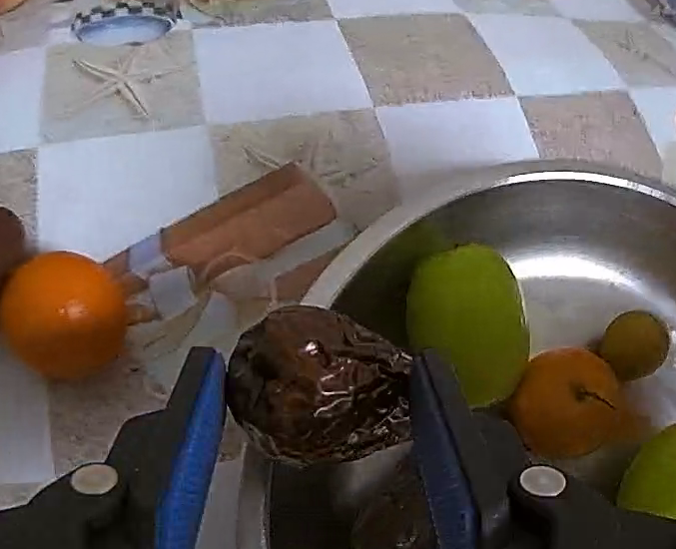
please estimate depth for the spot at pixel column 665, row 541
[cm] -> 7.1
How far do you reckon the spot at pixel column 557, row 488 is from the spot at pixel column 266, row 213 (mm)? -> 160
